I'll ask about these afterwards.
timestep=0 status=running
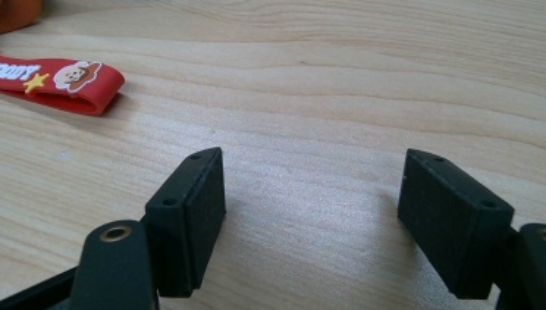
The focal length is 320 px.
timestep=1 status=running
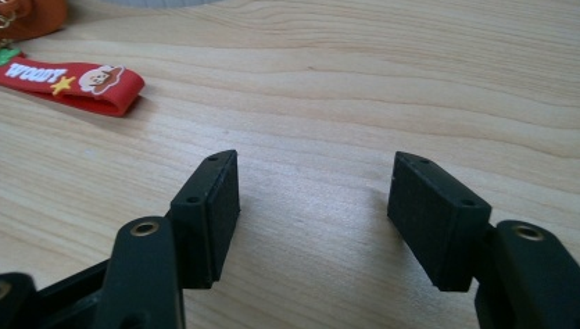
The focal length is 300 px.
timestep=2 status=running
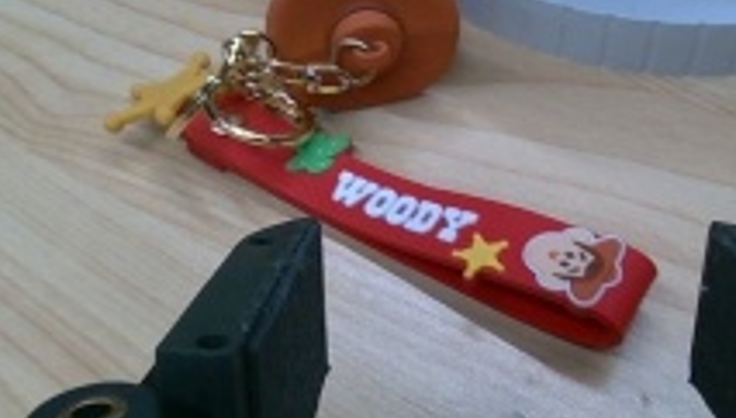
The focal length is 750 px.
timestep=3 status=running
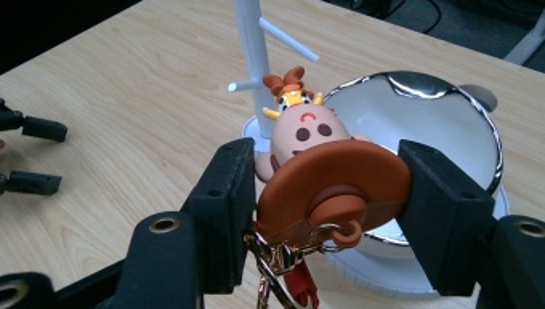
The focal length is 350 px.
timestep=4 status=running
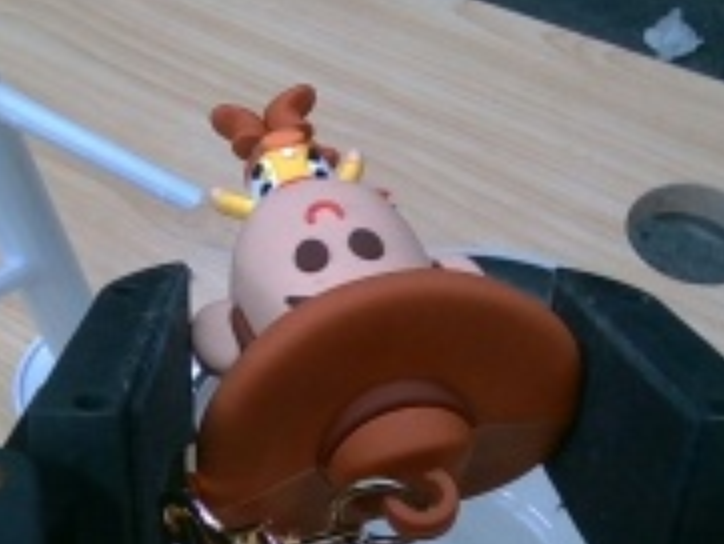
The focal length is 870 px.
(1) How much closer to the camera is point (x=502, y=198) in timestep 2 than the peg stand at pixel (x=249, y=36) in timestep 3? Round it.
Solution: 0.11 metres
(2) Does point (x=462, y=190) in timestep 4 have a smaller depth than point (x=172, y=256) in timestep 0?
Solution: no
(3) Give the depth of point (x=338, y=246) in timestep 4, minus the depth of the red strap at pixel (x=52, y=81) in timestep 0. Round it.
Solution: -0.03 metres
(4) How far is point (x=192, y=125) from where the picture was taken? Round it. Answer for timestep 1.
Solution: 0.13 metres
